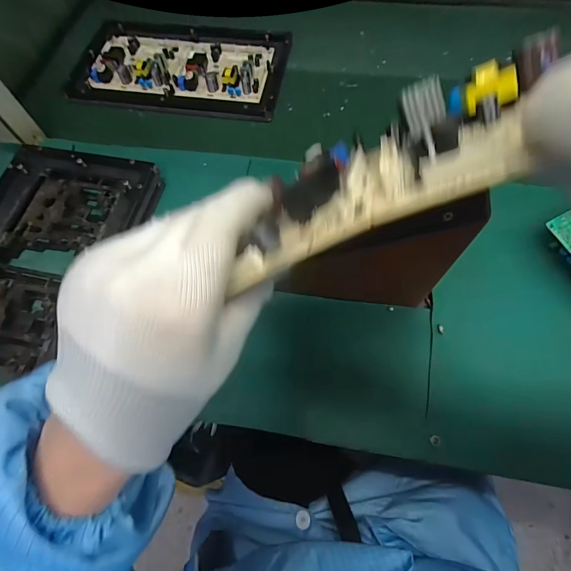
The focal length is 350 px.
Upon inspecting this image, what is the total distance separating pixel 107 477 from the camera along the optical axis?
0.511ft

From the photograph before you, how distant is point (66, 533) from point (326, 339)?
263mm

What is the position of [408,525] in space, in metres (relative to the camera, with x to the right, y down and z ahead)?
(0.148, 0.289, 0.422)

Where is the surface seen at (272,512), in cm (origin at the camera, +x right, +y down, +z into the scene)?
(-1.7, 30.0, 46.4)

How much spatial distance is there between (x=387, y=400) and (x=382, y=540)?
0.183 m

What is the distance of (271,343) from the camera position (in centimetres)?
36.3

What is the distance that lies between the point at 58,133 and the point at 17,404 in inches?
19.96

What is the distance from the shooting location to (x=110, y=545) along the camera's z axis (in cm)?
17.6

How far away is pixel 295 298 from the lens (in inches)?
14.79

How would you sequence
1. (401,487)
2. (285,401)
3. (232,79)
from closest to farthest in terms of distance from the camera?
(285,401)
(401,487)
(232,79)

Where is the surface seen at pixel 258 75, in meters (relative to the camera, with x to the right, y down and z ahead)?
(-0.041, -0.324, 0.541)

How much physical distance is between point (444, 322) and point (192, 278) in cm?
31.8

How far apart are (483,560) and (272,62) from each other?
740 mm

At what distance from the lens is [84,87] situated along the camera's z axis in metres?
0.543

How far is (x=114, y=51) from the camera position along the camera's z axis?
559 mm

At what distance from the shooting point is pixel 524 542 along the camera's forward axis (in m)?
0.882

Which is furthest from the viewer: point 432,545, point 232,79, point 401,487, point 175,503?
point 175,503

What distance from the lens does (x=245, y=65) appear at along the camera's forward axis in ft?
1.753

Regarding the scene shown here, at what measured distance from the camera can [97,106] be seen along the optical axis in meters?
0.534

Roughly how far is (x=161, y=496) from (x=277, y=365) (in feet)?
0.503

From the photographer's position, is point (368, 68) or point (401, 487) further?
point (368, 68)

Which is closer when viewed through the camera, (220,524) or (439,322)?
(439,322)

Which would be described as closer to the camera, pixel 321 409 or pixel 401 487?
pixel 321 409
